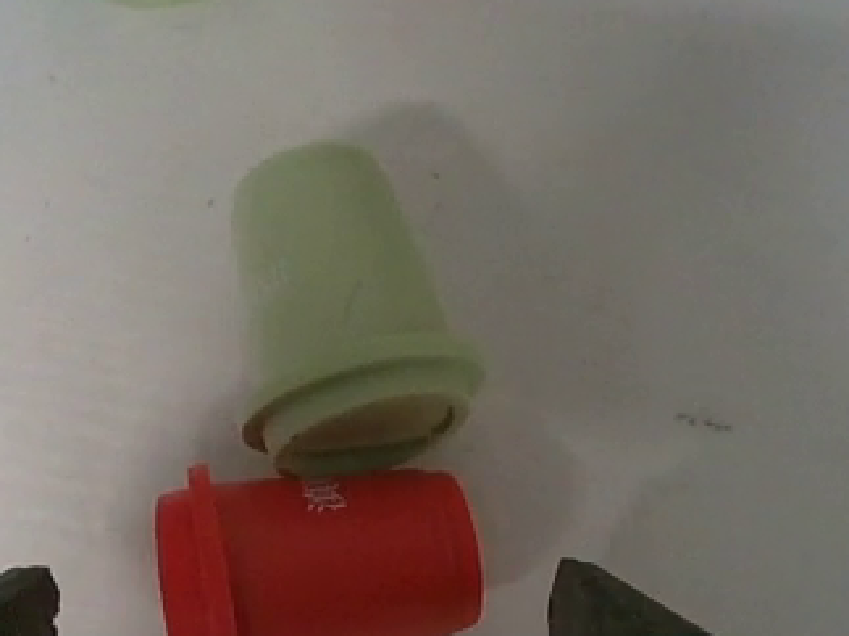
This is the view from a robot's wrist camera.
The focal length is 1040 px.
Is the pale green capsule at column 348, row 321 less than 77 millimetres away from the gripper tips or not?
Answer: yes
lateral delta fingertips to the red capsule at column 321, row 584
No need to be exact. Spell it out.
Answer: right by eight millimetres
